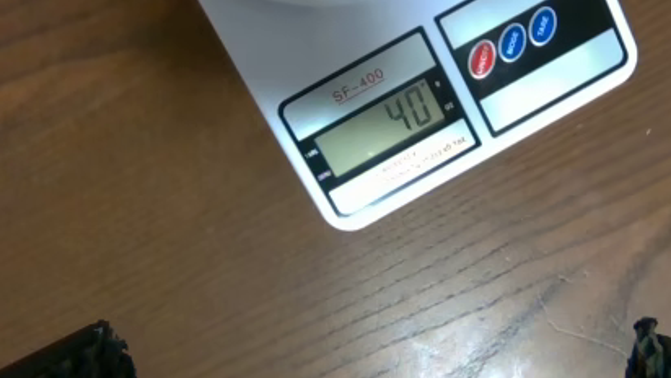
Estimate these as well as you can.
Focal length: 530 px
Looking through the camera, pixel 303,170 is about 22.0 centimeters away.
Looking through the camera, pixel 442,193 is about 23.7 centimeters away.
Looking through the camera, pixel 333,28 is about 21.0 centimeters away.
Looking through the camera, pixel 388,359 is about 24.5 centimeters away.
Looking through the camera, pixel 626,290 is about 23.6 centimeters away.
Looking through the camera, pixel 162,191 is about 24.3 centimeters away.
